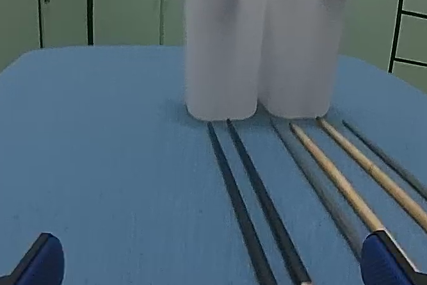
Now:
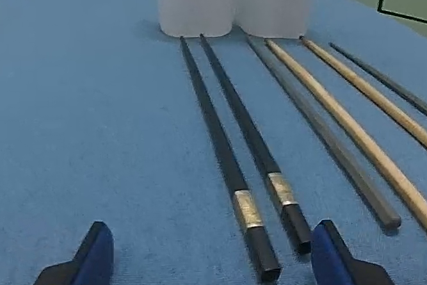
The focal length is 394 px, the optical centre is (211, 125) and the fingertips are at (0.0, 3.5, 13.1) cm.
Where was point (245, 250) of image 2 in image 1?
out of view
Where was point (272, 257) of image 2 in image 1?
out of view
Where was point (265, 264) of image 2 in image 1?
out of view
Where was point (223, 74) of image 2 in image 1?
[252, 167]
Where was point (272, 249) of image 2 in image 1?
out of view
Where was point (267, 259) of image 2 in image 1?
out of view
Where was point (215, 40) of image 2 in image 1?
[241, 124]
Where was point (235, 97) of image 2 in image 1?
[265, 195]
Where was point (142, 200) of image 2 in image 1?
out of view
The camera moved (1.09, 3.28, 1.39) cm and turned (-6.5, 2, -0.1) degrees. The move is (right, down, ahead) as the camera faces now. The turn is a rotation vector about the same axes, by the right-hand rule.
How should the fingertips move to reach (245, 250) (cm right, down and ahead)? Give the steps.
Match in image 1: out of view, so can't triangulate
Depth by eye ~ 13.4 cm
Right of the camera ~ 1.2 cm
Down from the camera ~ 4.4 cm
Offset = (right, down, depth) - fingertips = (1.2, 4.4, 13.4) - (0.0, 3.5, 13.1) = (1.2, 0.9, 0.3) cm
If I closed now, would that point be between the fingertips? maybe
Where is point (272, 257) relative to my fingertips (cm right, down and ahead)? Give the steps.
Match in image 1: out of view, so can't triangulate
Depth by eye ~ 12.4 cm
Right of the camera ~ 2.0 cm
Down from the camera ~ 4.4 cm
Offset = (right, down, depth) - fingertips = (2.0, 4.4, 12.4) - (0.0, 3.5, 13.1) = (2.0, 0.9, -0.7) cm
If I closed now, would that point be between the fingertips? maybe
